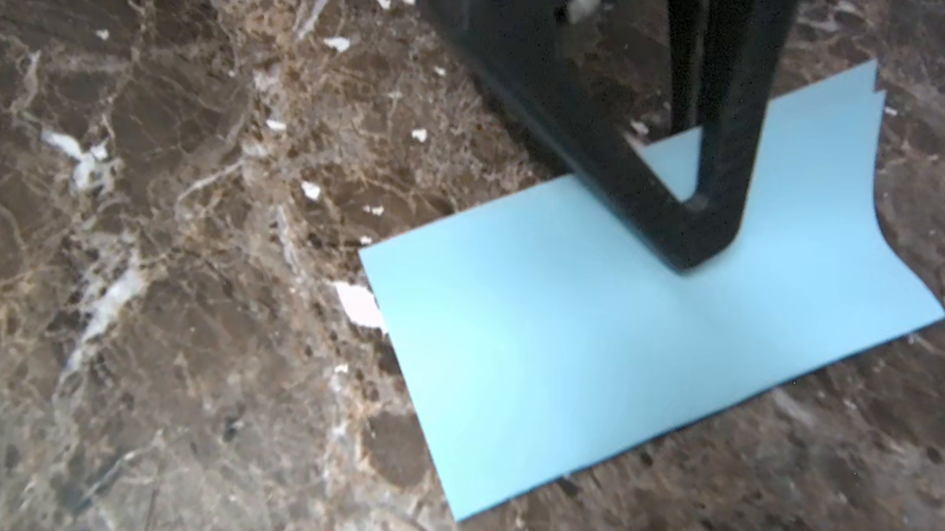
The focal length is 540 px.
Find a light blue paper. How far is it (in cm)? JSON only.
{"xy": [566, 349], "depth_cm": 12.2}
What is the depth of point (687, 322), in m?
0.125
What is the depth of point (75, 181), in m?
0.148
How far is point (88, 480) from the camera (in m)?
0.114
